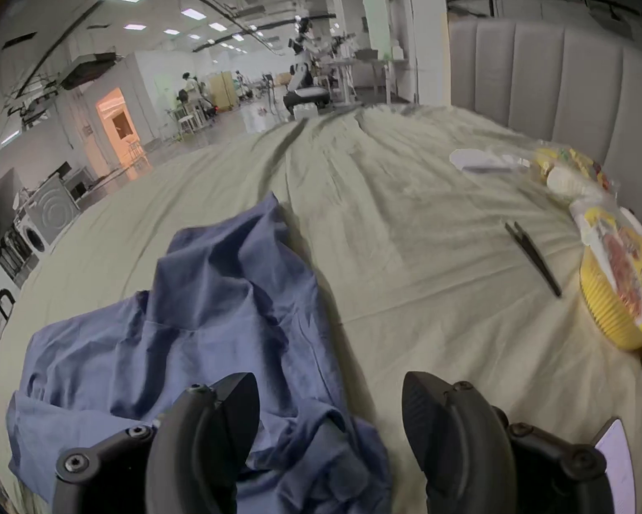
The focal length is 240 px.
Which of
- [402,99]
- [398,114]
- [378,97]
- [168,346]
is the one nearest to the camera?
[168,346]

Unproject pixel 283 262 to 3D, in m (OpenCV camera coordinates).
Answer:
(-0.035, 0.004, 0.217)

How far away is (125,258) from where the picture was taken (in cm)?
32.5

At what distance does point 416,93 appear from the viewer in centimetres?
253.3

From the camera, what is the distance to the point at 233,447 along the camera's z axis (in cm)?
6.7

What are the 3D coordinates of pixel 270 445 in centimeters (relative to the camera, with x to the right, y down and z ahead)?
(-3.3, 11.6, 11.4)

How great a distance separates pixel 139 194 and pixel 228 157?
30.9cm

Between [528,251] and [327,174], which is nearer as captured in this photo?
[528,251]

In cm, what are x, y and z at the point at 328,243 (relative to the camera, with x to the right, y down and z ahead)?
(0.8, -1.5, 25.7)

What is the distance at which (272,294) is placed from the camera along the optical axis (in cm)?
20.3

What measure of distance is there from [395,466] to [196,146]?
4.439 m

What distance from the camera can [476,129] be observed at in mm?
466

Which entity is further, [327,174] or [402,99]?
[402,99]

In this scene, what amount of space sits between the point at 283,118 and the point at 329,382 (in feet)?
12.987

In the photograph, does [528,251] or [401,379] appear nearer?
[401,379]

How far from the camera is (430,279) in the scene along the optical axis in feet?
0.658

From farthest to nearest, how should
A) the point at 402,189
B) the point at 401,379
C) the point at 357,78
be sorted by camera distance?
the point at 357,78
the point at 402,189
the point at 401,379

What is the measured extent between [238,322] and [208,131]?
516.1cm

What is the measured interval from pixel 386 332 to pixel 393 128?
1.714 feet

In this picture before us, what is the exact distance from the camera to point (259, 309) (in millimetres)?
191

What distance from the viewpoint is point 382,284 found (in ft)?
0.678

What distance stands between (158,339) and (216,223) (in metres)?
0.190

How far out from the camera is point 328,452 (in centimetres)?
9.8
